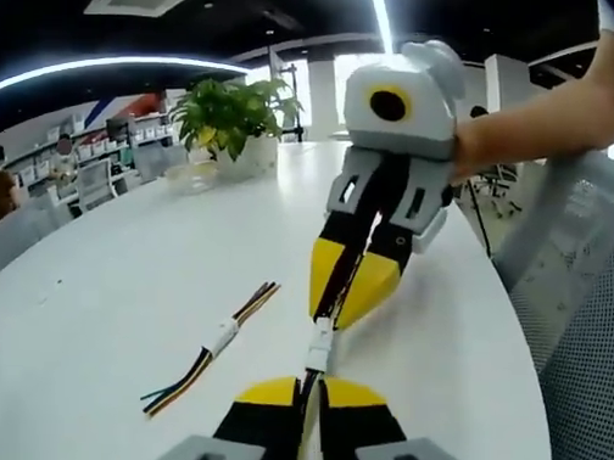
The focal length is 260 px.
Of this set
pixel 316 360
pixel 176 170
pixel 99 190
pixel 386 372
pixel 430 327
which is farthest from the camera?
pixel 99 190

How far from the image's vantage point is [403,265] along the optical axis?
141mm

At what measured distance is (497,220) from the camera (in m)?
2.360

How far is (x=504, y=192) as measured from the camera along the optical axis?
302.5 cm

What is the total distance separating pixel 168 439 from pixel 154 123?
6394 mm

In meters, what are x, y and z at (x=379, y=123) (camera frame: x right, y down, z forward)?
(0.043, -0.065, 0.142)

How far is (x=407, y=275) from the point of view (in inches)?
9.32

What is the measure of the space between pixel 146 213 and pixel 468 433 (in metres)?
0.686

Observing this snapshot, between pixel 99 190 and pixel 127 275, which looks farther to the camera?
pixel 99 190

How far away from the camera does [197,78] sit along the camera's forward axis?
5.219m

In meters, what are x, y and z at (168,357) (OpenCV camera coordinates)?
(-0.107, 0.094, 0.159)

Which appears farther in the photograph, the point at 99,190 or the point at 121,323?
the point at 99,190

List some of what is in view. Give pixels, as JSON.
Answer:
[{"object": "white table", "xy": [72, 358]}, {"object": "white JST connector", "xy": [319, 348]}]

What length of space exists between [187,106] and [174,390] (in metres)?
0.713

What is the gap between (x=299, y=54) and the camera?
16.248ft

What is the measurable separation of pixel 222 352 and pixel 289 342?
5.1 cm

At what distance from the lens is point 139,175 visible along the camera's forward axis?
8.372 ft

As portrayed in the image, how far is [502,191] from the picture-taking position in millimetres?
3054
